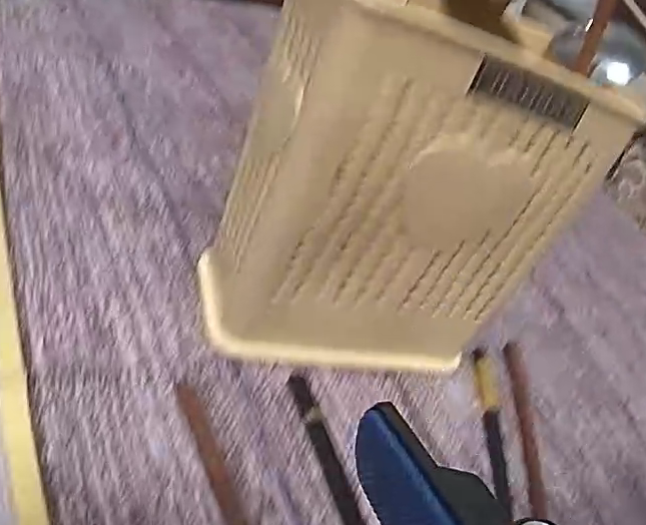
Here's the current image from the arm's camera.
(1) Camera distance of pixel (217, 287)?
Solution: 10.1 in.
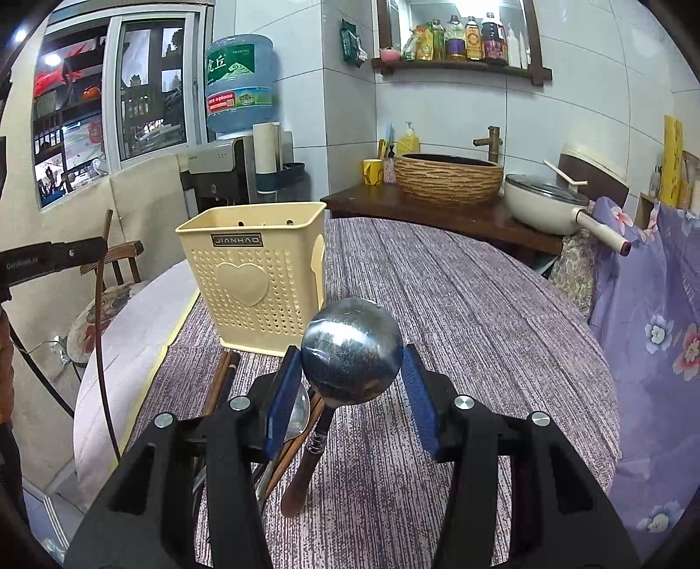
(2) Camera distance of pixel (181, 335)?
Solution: 12.1 in.
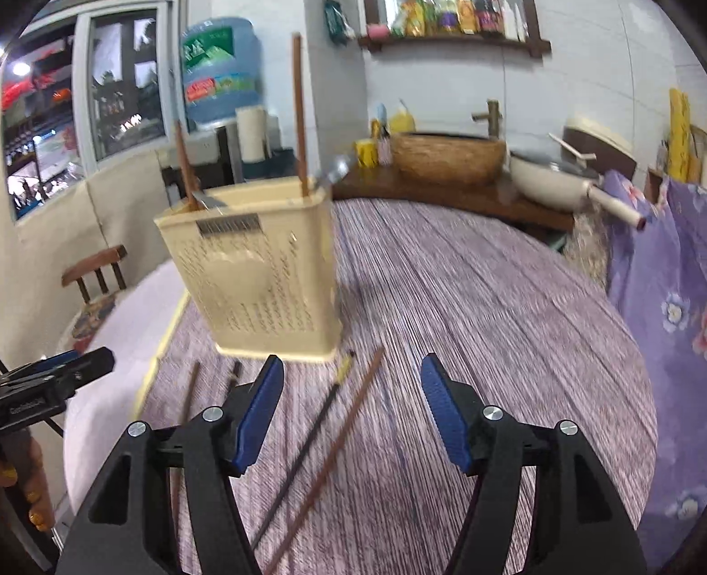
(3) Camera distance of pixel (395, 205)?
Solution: 23.1 in.
